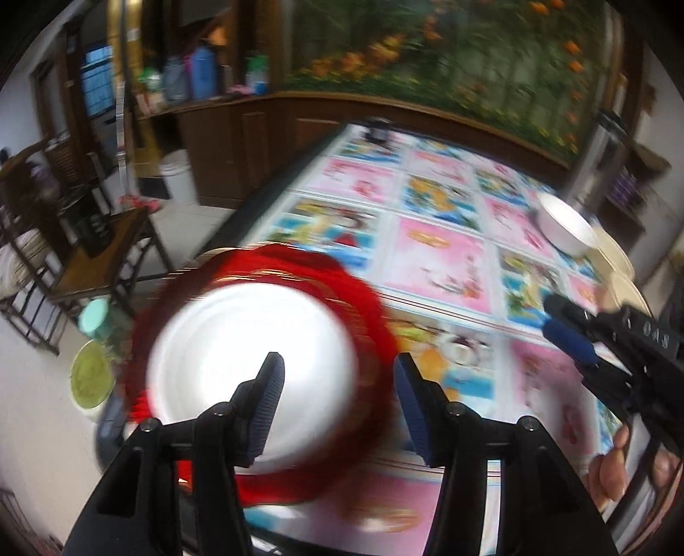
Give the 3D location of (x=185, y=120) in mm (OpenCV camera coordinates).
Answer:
(-870, -961, 1075)

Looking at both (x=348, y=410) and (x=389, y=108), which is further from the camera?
(x=389, y=108)

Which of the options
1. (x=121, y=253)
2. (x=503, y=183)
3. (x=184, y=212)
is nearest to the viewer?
(x=503, y=183)

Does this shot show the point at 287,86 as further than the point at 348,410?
Yes

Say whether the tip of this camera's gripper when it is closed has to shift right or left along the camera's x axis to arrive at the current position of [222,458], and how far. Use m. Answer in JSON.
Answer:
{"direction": "left", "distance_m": 0.030}

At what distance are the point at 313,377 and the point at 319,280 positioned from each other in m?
0.086

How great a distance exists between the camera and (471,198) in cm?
38.6

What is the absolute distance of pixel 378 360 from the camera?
17.0 centimetres

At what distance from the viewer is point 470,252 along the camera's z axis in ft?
0.966

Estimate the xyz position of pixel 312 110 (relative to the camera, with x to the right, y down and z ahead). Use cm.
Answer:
(-13.1, -89.7, 109.7)

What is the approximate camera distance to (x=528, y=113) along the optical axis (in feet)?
2.746

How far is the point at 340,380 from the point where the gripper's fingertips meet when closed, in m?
0.022

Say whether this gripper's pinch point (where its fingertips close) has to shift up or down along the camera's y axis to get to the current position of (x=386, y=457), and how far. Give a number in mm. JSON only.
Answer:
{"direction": "down", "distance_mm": 80}

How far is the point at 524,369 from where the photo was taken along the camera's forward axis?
19.8 cm

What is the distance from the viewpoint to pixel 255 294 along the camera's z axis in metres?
0.176

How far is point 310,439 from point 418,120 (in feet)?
4.286

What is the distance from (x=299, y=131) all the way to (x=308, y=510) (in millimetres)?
1463

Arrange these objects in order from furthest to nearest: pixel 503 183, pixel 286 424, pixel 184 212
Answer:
pixel 184 212, pixel 503 183, pixel 286 424

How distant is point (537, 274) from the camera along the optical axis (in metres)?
0.281

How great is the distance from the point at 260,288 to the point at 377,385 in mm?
102

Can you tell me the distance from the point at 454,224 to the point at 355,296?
0.217 meters

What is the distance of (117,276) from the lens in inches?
22.86

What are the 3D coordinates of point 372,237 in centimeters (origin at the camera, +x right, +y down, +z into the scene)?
(3.9, -6.1, 29.8)

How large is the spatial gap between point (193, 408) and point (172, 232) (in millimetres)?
1612

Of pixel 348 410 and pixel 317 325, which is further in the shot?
pixel 317 325

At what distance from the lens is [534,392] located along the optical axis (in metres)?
0.182

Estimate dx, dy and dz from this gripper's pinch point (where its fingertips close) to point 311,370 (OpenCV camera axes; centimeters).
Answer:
(-1.6, 1.3, 2.1)
